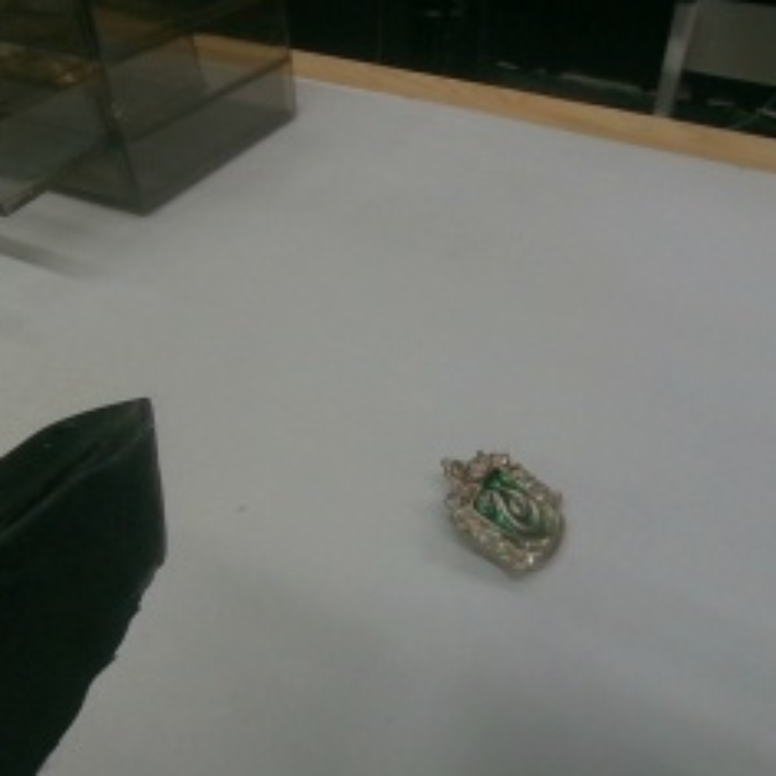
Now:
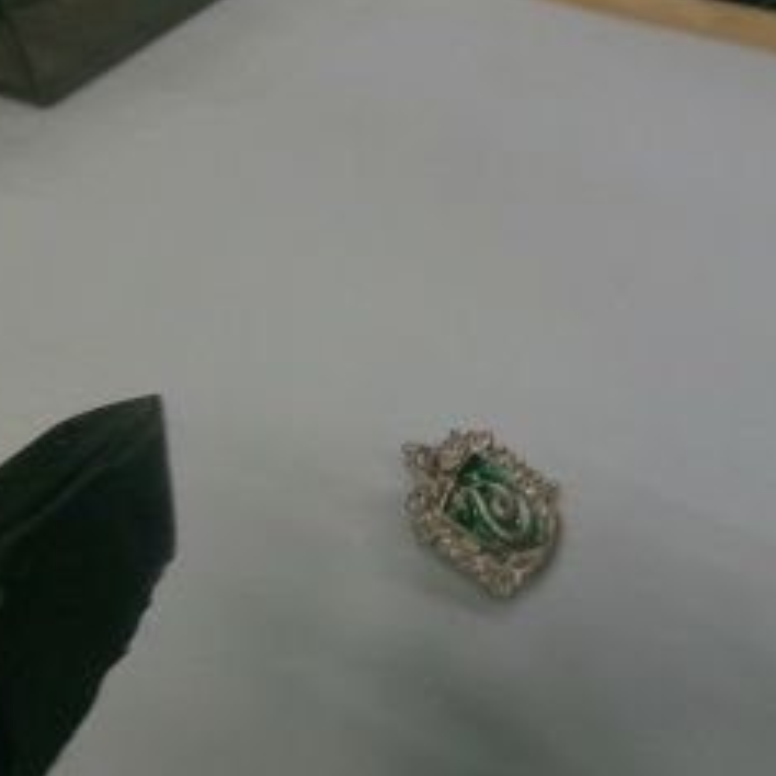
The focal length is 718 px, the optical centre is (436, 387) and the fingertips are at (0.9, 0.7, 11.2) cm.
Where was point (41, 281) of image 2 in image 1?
[148, 347]
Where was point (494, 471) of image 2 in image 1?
[511, 481]
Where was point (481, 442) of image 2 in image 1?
[500, 460]
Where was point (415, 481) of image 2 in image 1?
[451, 486]
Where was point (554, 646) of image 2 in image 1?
[560, 610]
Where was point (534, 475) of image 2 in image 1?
[542, 486]
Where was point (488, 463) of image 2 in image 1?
[507, 475]
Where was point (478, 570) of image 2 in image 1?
[501, 551]
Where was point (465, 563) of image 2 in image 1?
[490, 546]
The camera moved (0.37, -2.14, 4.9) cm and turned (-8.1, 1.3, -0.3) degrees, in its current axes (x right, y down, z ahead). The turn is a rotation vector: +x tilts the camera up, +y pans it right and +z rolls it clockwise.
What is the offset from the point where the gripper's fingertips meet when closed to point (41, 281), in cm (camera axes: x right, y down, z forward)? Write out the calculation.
Match in image 1: (148, 347)
Lens distortion: small
Corrected for the turn = (148, 347) rotated by (8.1, -1.3, 0.3) degrees = (124, 241)
Disparity in x = 124 − 41 = 83 px
Pixels from centre = 124 − 436 = -312 px
Depth = (focal length × move right − pixels from centre × move ahead) / disparity = (718 × 0.37 − (-312) × 4.9) / 83 = (265.66 − (-1528.8)) / 83 = 1794.46 / 83 = 21.6 cm
Right of the camera = (x − centre x) × depth / focal length = (41 − 436) × 21.6 / 718 = -11.9 cm
Down from the camera = (y − centre y) × depth / focal length = (281 − 387) × 21.6 / 718 = -3.2 cm
From the fingertips = (right, down, depth) − fingertips = (-11.9, -3.2, 21.6) − (0.9, 0.7, 11.2) = (-12.8, -3.9, 10.4) cm
Between the fingers? no
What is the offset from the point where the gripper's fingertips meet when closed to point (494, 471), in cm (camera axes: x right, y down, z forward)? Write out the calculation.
Match in image 1: (511, 481)
Lens distortion: small
Corrected for the turn = (511, 481) rotated by (8.1, -1.3, 0.3) degrees = (494, 379)
Disparity in y = 379 − 471 = -92 px
Pixels from centre = 379 − 387 = -8 px
Depth = (focal length × move down − pixels from centre × move ahead) / disparity = (718 × (-2.14) − (-8) × 4.9) / (-92) = (-1536.52 − (-39.2)) / (-92) = -1497.32 / (-92) = 16.3 cm
Right of the camera = (x − centre x) × depth / focal length = (494 − 436) × 16.3 / 718 = 1.3 cm
Down from the camera = (y − centre y) × depth / focal length = (471 − 387) × 16.3 / 718 = 1.9 cm
From the fingertips = (right, down, depth) − fingertips = (1.3, 1.9, 16.3) − (0.9, 0.7, 11.2) = (0.4, 1.2, 5.1) cm
Between the fingers? no
